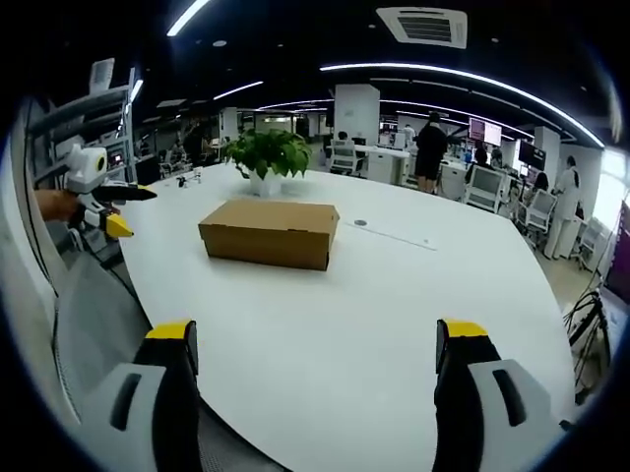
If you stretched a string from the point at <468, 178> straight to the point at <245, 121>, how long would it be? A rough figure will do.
20 feet
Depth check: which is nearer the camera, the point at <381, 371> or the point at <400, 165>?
the point at <381, 371>
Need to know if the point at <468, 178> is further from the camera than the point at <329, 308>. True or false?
true
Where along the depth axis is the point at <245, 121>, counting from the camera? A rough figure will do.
18 feet
